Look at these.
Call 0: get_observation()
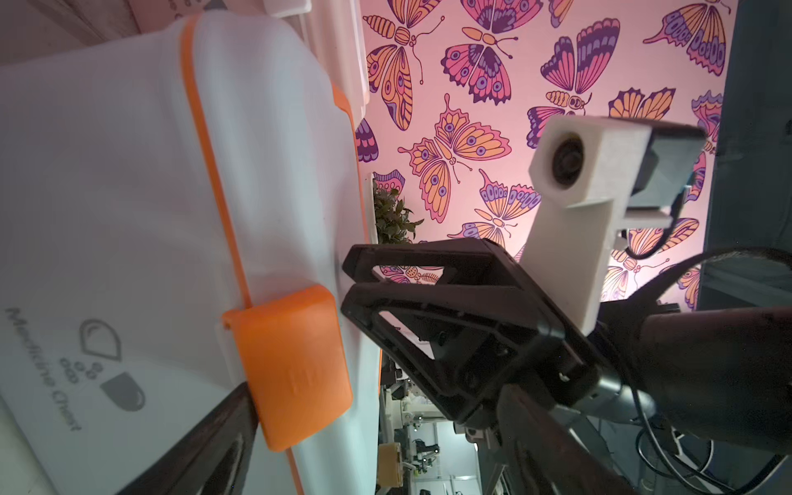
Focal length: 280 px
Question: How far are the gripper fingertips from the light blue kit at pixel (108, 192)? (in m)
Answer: 0.106

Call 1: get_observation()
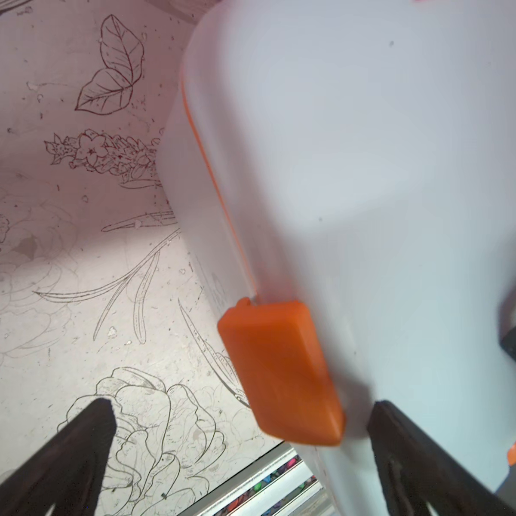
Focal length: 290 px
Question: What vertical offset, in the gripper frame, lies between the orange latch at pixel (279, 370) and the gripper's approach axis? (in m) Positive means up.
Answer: 0.017

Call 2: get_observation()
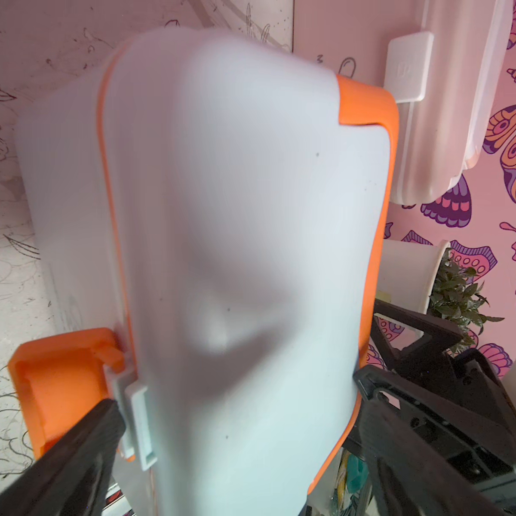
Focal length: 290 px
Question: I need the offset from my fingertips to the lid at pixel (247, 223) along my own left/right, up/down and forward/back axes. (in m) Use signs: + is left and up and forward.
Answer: -0.001, 0.060, 0.010

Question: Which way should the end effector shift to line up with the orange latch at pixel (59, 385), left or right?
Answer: left

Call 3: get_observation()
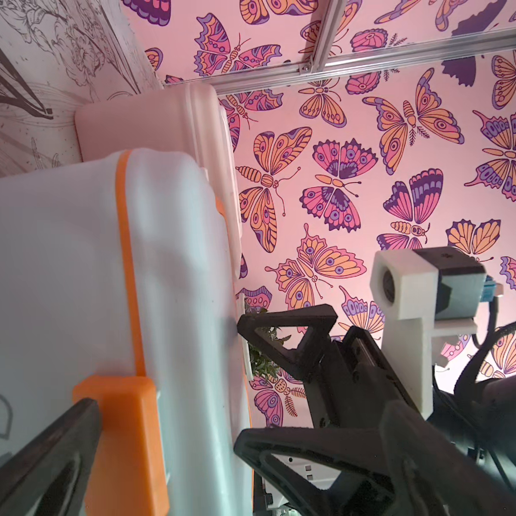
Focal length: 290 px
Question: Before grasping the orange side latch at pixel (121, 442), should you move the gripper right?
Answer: No

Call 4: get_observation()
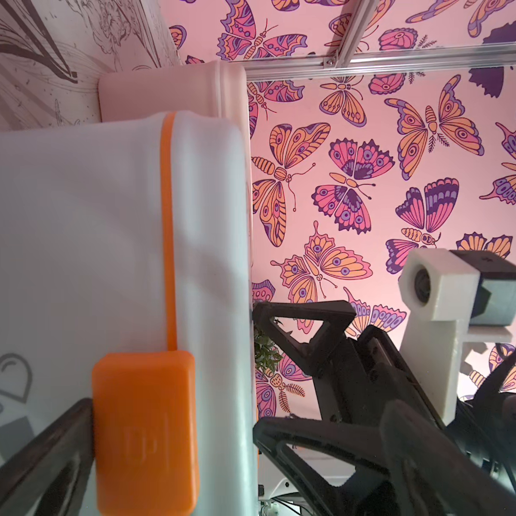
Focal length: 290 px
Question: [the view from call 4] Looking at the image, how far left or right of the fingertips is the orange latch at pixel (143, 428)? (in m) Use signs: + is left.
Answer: 0.028

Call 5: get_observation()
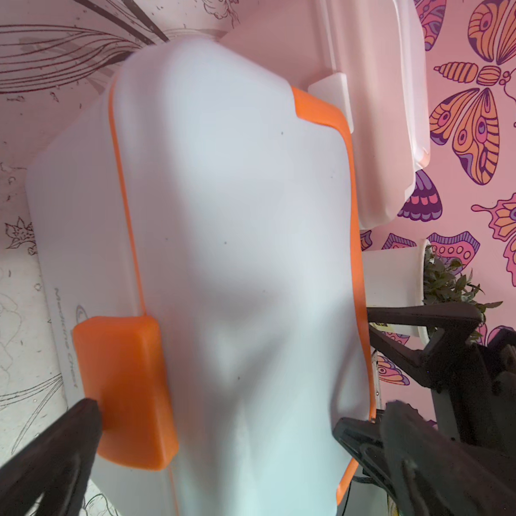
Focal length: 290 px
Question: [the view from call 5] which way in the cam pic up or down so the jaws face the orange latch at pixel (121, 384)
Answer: up

